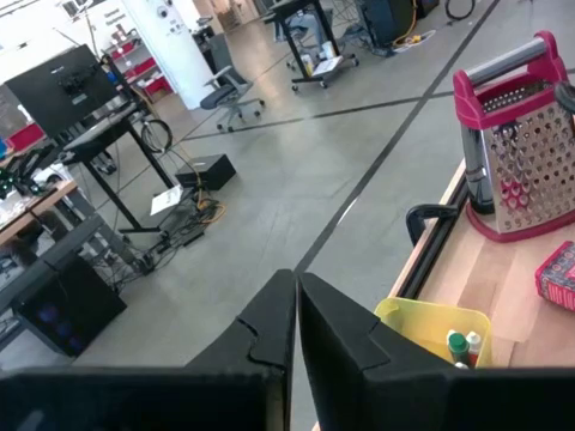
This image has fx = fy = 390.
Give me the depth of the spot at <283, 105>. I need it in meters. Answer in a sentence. The depth of the spot at <283, 105> is 4.46 metres.
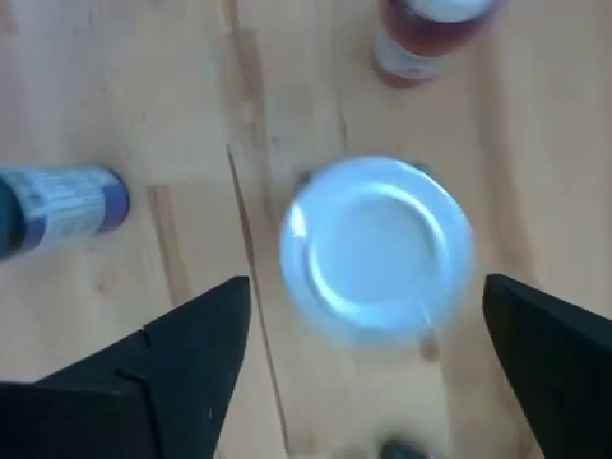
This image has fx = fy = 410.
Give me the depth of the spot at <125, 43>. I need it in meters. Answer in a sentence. The depth of the spot at <125, 43> is 0.20 metres.
